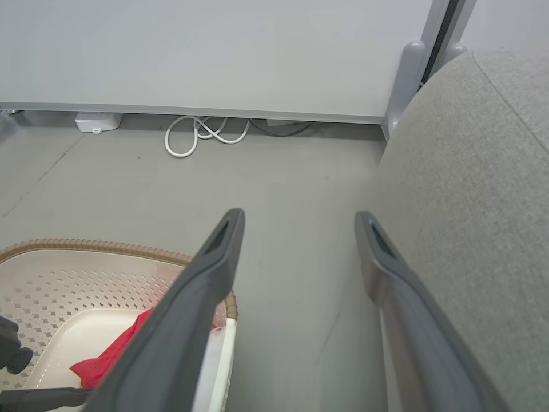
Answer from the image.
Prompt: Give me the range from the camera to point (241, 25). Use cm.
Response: That's 49.8 cm.

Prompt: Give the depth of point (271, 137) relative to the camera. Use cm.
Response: Approximately 69.2 cm.

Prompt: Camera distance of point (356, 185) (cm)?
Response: Roughly 58.0 cm.

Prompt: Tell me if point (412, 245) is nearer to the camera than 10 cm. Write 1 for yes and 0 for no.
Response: 0

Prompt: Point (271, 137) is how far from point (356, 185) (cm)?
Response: My estimate is 24.7 cm.

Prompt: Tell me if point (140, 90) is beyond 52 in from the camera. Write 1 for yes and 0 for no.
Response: 0

